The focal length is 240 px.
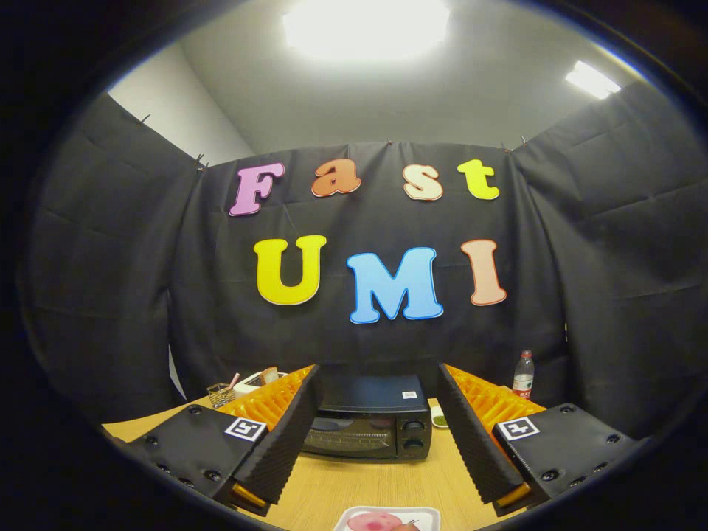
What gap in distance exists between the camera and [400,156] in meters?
1.052

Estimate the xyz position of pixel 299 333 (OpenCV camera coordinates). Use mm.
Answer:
(-211, 292, 849)

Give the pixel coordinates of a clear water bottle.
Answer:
[523, 375]

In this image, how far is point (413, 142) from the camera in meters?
1.080

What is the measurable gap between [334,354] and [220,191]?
3.550ft

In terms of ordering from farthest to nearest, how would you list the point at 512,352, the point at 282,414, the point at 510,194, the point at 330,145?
the point at 330,145
the point at 510,194
the point at 512,352
the point at 282,414

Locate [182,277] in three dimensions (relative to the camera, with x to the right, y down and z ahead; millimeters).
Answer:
(-821, 59, 901)

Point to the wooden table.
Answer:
(379, 484)

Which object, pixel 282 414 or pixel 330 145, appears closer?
pixel 282 414

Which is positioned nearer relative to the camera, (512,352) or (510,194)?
(512,352)

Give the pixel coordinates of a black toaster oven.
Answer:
[369,428]

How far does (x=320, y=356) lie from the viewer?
0.818 metres

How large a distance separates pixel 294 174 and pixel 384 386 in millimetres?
1090

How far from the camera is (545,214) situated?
29.08 inches

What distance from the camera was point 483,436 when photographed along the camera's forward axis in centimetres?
5.4

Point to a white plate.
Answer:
(386, 518)

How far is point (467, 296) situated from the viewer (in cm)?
81.9

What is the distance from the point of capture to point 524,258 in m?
0.788

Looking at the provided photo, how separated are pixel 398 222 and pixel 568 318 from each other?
32.13 inches

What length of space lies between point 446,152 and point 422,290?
844 millimetres

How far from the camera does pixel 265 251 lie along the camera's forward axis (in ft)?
3.147
